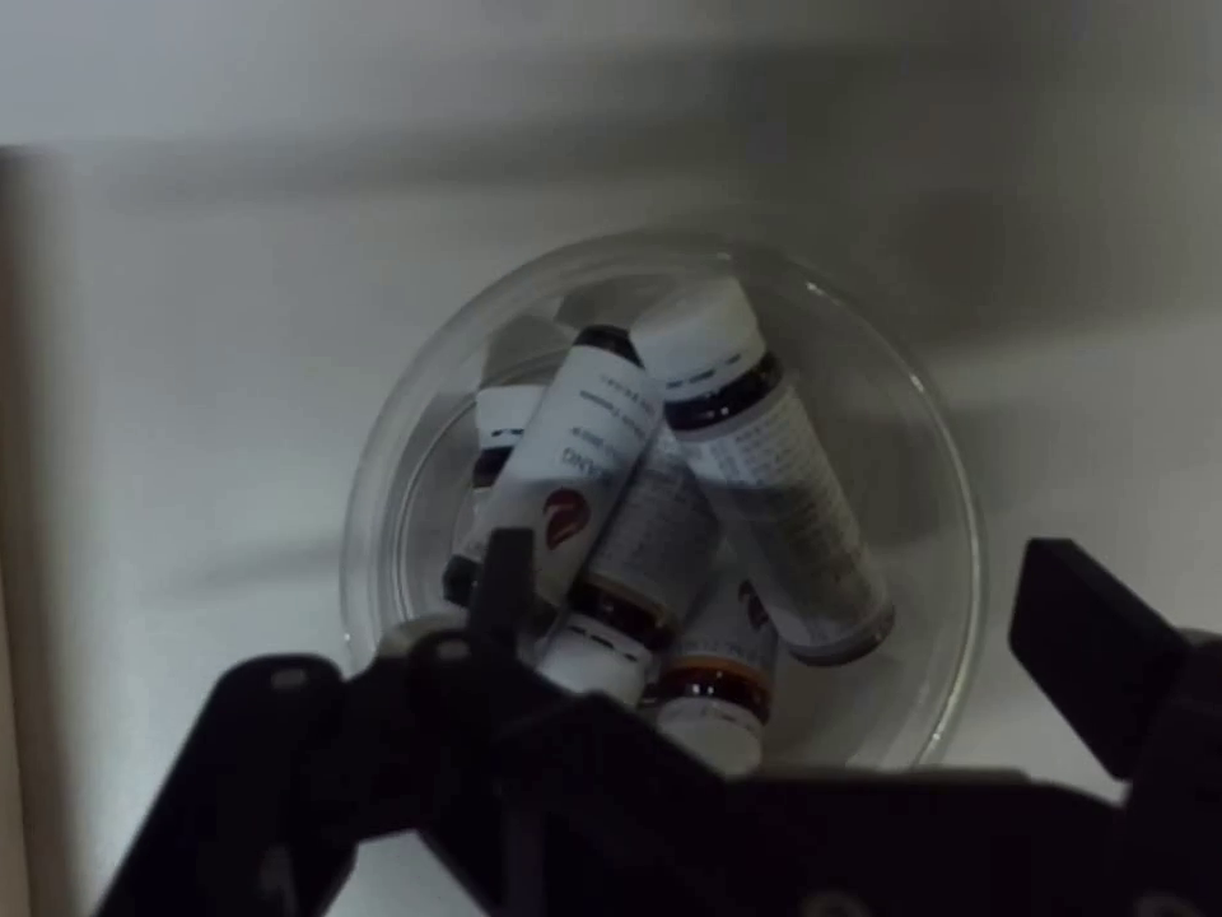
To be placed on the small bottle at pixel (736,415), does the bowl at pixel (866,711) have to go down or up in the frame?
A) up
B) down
A
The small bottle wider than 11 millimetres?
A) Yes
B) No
A
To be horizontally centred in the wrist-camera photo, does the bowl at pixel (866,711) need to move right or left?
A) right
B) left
B
